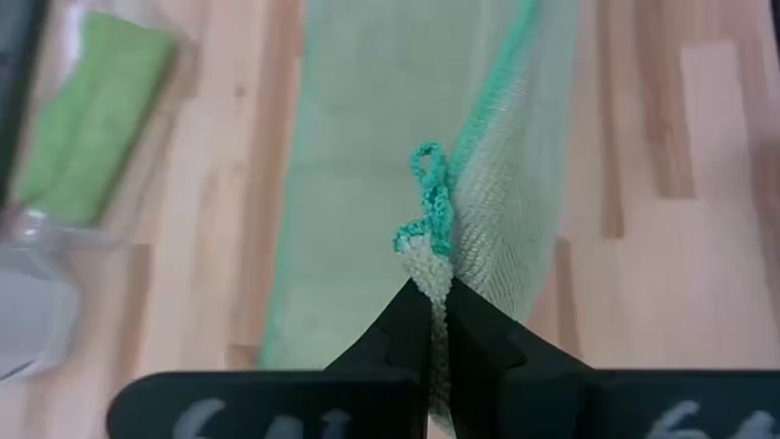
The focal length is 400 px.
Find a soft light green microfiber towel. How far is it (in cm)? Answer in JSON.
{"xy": [90, 121], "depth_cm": 38.9}
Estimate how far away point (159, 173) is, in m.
0.382
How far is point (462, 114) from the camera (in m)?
0.308
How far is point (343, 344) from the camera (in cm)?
29.9
